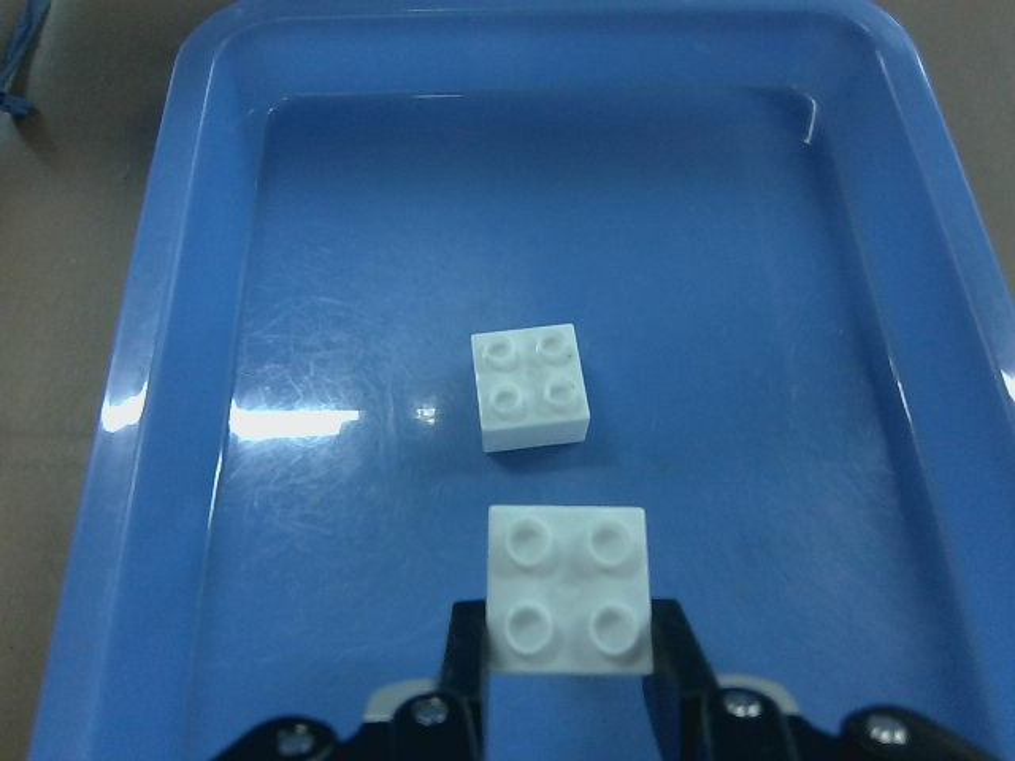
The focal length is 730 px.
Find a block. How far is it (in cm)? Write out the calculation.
Position in the image: (568, 606)
Edges: (570, 508), (570, 673)
Apparent size = 673 - 508 = 165 px
Real size: about 3.1 cm
Distance = focal length * real size / apparent size = 730 * 3.1 / 165 = 13.7 cm
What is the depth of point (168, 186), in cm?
23.6
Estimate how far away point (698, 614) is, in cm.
20.9
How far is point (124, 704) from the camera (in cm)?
18.3
